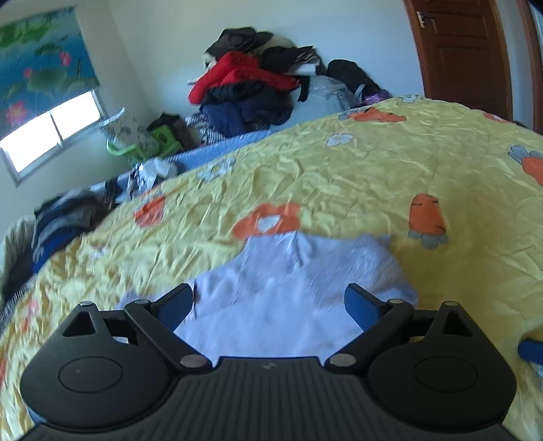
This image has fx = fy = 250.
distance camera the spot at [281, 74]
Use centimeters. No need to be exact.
Around 141 centimeters.
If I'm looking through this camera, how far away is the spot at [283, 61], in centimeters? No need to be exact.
I'd estimate 137 centimeters.
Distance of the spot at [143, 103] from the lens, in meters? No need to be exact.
Maybe 2.32 meters.
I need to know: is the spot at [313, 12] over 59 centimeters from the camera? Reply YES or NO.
YES
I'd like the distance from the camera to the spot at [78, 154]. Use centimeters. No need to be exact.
Around 168 centimeters.
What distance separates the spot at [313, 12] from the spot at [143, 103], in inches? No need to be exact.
Just about 77 inches.
